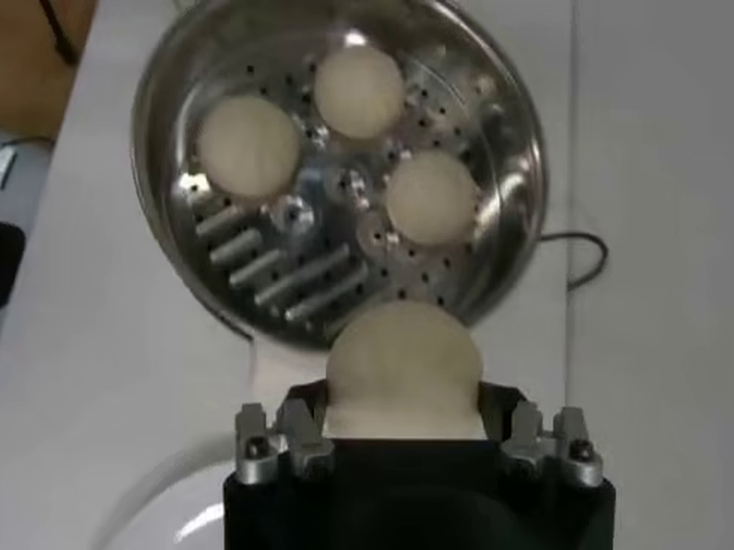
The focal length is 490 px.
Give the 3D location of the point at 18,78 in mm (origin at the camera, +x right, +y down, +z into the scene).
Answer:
(-870, -491, 1237)

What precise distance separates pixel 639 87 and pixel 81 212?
0.72m

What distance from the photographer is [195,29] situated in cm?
34.4

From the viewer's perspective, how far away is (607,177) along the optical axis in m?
0.63

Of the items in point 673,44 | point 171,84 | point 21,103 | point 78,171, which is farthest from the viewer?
point 21,103

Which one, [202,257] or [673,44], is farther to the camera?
[673,44]

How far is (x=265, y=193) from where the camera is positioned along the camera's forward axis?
0.37 m

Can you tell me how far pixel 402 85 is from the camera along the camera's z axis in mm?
407

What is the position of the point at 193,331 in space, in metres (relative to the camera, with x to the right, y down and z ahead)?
(-0.174, 0.056, 0.496)

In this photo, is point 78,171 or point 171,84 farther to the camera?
point 78,171

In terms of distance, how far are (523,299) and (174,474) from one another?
417 millimetres

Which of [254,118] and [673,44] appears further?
[673,44]

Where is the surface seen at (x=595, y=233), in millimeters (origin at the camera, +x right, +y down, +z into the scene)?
(290, -52, 611)

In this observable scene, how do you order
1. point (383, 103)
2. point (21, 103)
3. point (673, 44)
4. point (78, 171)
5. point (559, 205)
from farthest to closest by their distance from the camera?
point (21, 103) > point (673, 44) > point (559, 205) > point (78, 171) > point (383, 103)

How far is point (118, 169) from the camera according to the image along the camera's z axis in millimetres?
518

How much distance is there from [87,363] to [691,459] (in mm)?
675

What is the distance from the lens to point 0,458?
1.454 ft

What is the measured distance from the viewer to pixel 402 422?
8.11 inches

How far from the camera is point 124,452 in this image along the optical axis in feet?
1.51

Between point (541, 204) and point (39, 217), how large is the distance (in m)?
0.48

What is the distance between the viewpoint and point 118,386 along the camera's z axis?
47.3 cm

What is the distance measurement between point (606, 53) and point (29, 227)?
3.502 feet

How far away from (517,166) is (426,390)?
22.9 cm
